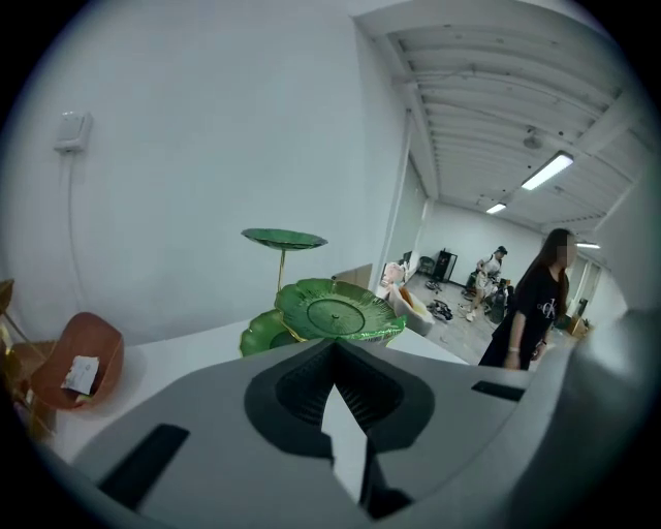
Seen from the camera, the stand at (x=337, y=310) lies at a depth of 0.28m.
distance from the point at (x=385, y=256) to the stand at (x=337, y=310) is roughly 1.48m
The distance from the camera to the point at (x=385, y=256) comes out to 1.64m.
